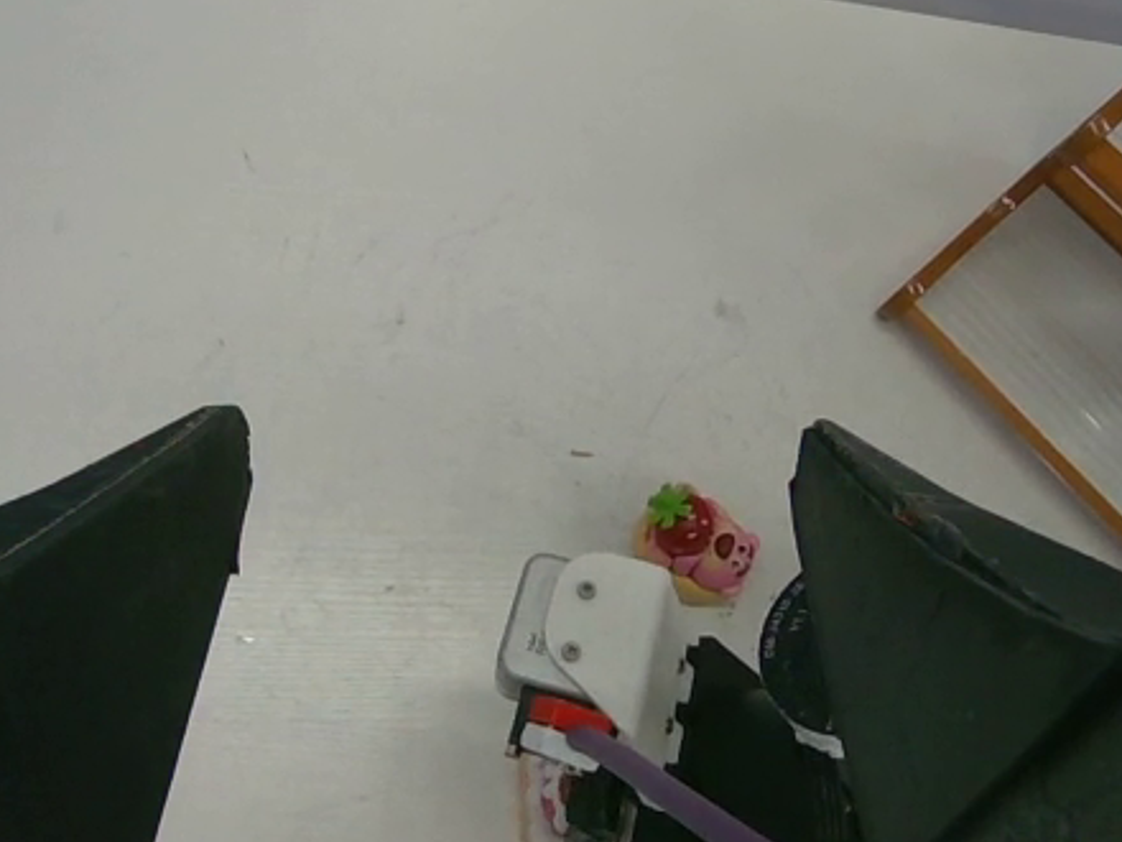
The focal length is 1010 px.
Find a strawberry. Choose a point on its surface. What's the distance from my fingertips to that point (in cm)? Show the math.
Where the fingertips would meet: pixel (516, 438), depth ≈ 14.9 cm
Strawberry: pixel (677, 514), depth ≈ 48.9 cm
Ahead = object depth − fingertip depth = 48.9 − 14.9 = 34.0 cm
Right of the fingertips ≈ 6.7 cm
Down from the fingertips ≈ 7.6 cm
Distance = √(ahead² + right² + down²) = √(34.0² + 6.7² + 7.6²) = 35.5 cm
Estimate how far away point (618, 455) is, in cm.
55.2
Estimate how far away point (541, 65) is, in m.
0.651
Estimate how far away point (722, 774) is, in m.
0.319
